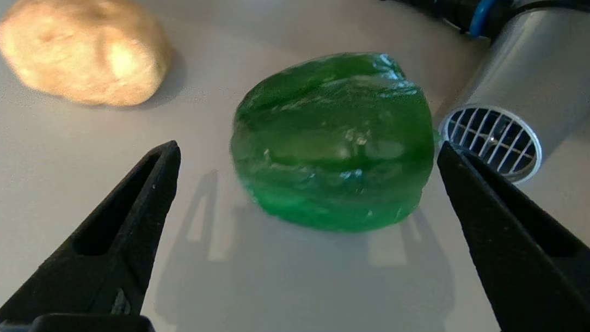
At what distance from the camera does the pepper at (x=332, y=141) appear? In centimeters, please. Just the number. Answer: 12.6
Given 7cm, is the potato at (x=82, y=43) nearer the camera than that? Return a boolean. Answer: False
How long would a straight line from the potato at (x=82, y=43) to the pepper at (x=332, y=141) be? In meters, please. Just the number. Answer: 0.135
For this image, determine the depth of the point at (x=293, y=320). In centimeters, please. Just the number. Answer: 15.5
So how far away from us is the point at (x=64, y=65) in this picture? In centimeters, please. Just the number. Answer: 17.1
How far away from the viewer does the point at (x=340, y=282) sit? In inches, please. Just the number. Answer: 6.6
